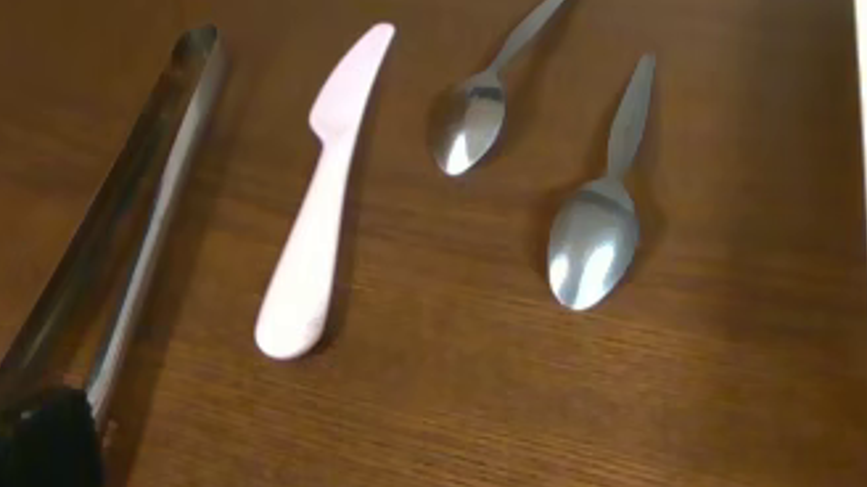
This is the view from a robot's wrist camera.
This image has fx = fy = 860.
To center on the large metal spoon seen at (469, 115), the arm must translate left.
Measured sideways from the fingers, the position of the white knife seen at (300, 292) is seven centimetres left.
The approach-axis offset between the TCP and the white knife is fifteen centimetres.
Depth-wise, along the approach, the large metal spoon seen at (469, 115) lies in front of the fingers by twenty-two centimetres.
